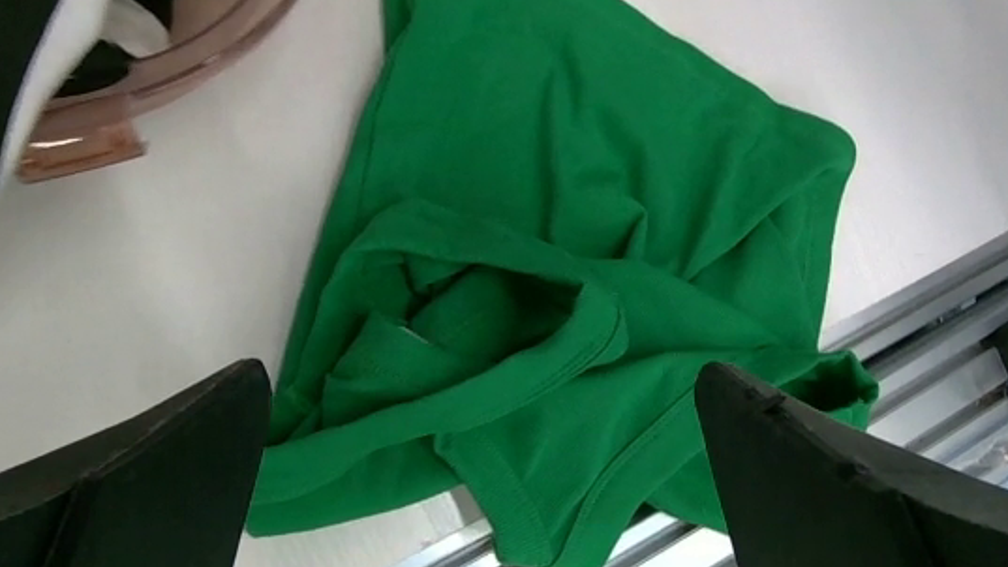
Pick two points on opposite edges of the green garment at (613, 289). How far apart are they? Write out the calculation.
True size: about 24.8 cm
Opposite edges: (328, 221), (817, 339)
Size in pixels = sqrt((817 - 328)^2 + (339 - 221)^2) = 503 px
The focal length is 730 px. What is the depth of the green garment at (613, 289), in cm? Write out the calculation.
Distance from the camera = focal length * true size / size in pixels = 730 * 24.8 / 503 = 36.0 cm
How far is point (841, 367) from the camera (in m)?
0.343
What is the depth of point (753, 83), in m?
0.412
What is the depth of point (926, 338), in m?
0.426
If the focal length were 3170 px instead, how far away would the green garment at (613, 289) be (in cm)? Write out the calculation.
Distance from the camera = focal length * true size / size in pixels = 3170 * 24.8 / 503 = 156.3 cm
